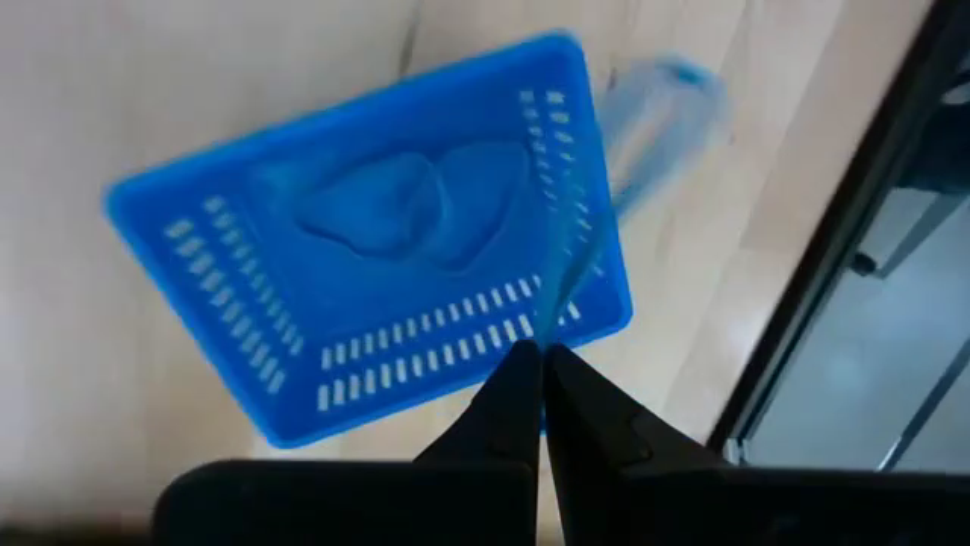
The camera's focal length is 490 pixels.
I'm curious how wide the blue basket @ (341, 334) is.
I'd put it at 15.3cm.

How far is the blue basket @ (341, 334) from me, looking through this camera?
Estimated at 23.1cm.

